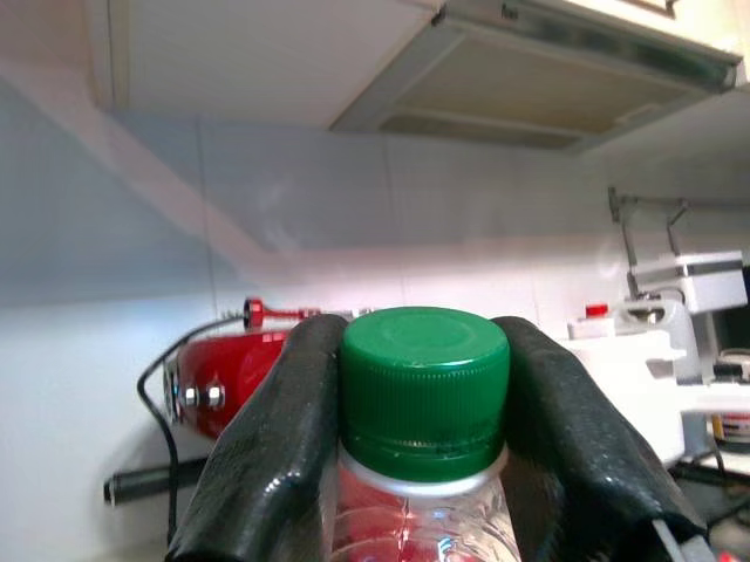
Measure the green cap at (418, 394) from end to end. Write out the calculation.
Real span: about 2.5 cm
Endpoints: (341, 394), (505, 394)
Span in pixels = 505 - 341 = 164 px
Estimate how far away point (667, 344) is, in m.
0.61
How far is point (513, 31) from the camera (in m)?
0.49
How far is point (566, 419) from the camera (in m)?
0.06
